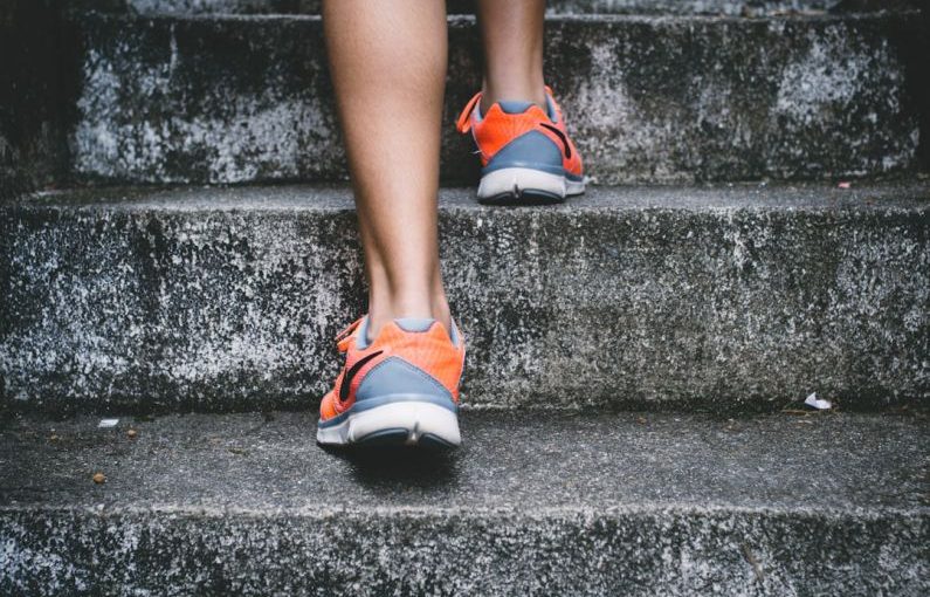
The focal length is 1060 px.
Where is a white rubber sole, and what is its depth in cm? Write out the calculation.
Location: (395, 426)
Endpoints: (317, 431), (457, 423)
Size in the image = √((457 − 317)² + (431 − 423)²) = 140 px
Physical size ≈ 9.4 cm
Depth = focal length × physical size / size in the image = 1060 × 9.4 / 140 = 71.2 cm
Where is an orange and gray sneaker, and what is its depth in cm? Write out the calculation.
Location: (395, 386)
Endpoints: (317, 436), (463, 343)
Size in the image = √((463 − 317)² + (436 − 343)²) = 173 px
Physical size ≈ 11.9 cm
Depth = focal length × physical size / size in the image = 1060 × 11.9 / 173 = 72.9 cm
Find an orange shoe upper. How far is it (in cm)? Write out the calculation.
Location: (399, 347)
Endpoints: (323, 397), (463, 344)
Size in the image = √((463 − 323)² + (397 − 344)²) = 150 px
Physical size ≈ 10.5 cm
Depth = focal length × physical size / size in the image = 1060 × 10.5 / 150 = 74.2 cm
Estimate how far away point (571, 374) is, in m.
0.86
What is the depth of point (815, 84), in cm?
99.9
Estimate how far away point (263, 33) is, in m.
1.00
